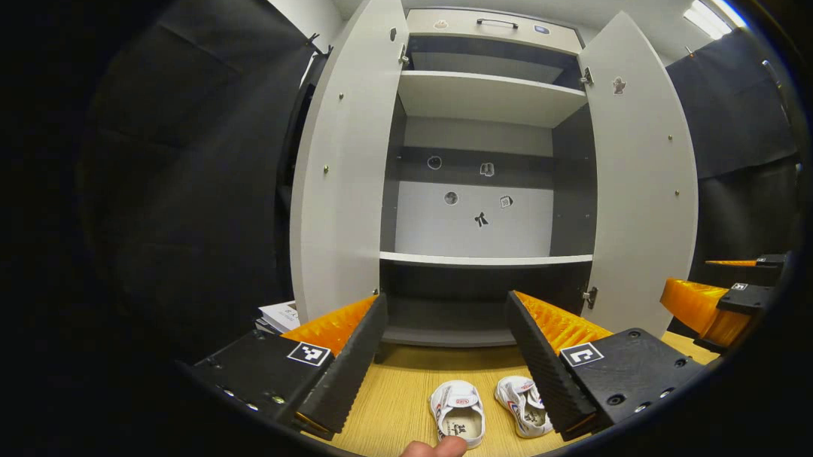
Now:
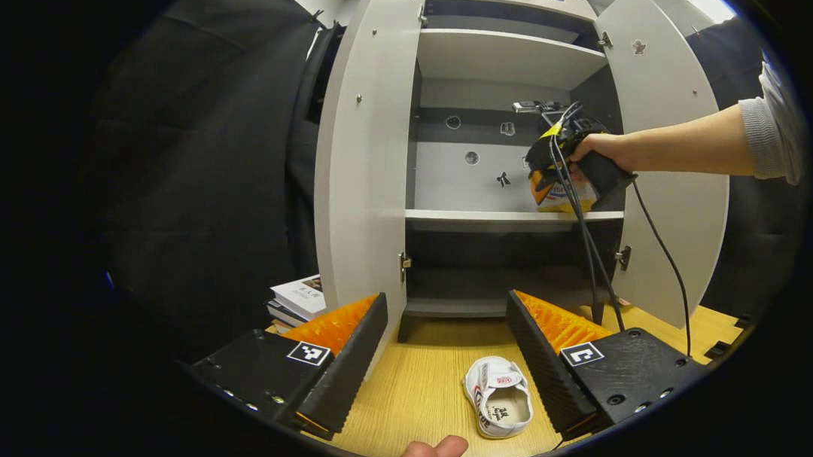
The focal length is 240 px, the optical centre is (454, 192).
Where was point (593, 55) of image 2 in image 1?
[573, 94]
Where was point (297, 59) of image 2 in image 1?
[292, 84]
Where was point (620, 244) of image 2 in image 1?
[588, 285]
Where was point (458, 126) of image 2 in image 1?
[439, 166]
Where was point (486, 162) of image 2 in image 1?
[465, 202]
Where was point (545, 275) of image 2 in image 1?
hidden
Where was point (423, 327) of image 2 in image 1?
[397, 352]
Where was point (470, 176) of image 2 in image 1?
[449, 216]
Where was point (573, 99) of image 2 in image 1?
[554, 137]
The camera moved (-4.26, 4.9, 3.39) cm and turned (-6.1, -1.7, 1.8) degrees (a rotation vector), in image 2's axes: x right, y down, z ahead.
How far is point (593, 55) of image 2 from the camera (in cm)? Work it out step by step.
Match in image 1: (573, 94)
Lens distortion: too large to triangulate
Depth ≈ 43.7 cm
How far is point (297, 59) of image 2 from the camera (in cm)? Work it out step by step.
Match in image 1: (292, 84)
Lens distortion: too large to triangulate
Depth ≈ 69.3 cm
